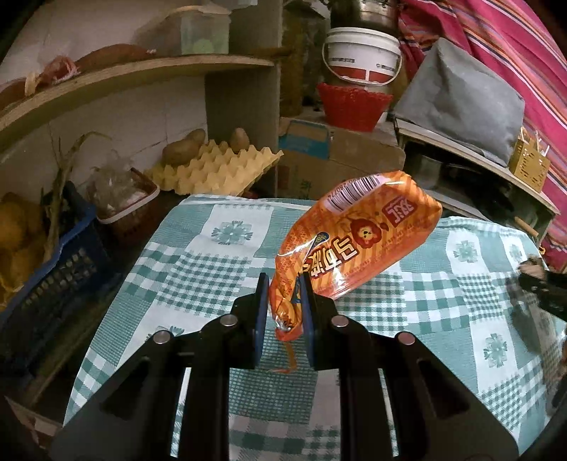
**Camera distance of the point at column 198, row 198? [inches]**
12.0

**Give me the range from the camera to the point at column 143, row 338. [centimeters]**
14.3

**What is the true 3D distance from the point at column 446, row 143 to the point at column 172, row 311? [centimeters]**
75.3

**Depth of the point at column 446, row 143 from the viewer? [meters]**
0.494

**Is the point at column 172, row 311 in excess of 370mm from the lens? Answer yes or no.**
No.

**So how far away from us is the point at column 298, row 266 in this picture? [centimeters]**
13.0

